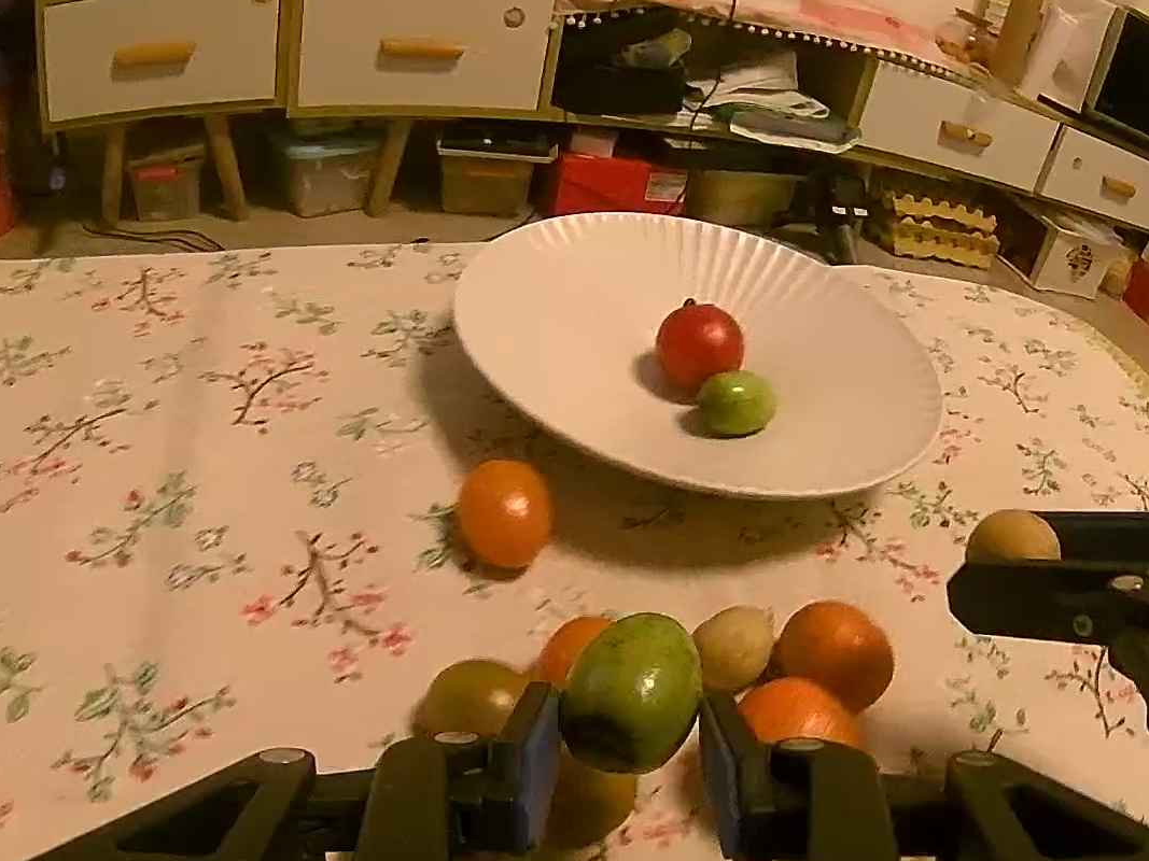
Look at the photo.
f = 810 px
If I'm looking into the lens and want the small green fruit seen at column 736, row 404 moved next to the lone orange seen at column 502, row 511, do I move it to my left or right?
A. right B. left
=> A. right
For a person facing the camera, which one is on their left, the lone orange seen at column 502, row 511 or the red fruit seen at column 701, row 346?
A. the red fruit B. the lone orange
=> A. the red fruit
